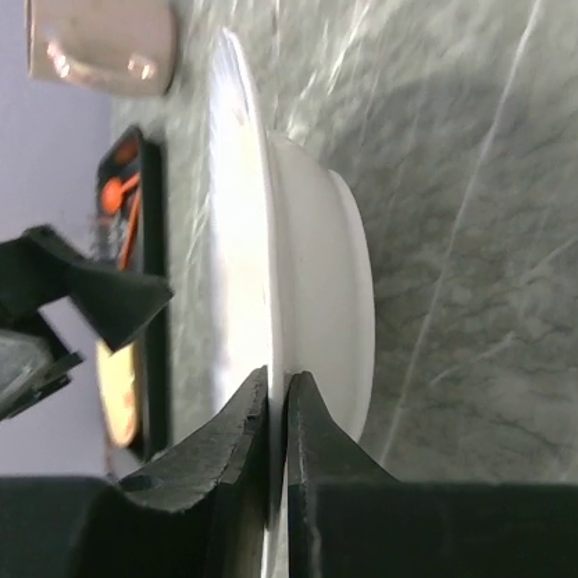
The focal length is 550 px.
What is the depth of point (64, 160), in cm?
75.2
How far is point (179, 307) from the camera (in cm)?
49.2
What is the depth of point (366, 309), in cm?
17.3
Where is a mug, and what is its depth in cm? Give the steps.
Pixel: (99, 38)
Endpoints: (27, 41), (175, 41)
Apparent span = 175 - 27 = 148 px
Real span ≈ 11.8 cm
Distance from the camera = focal length · real span / apparent span = 550 · 11.8 / 148 = 43.9 cm
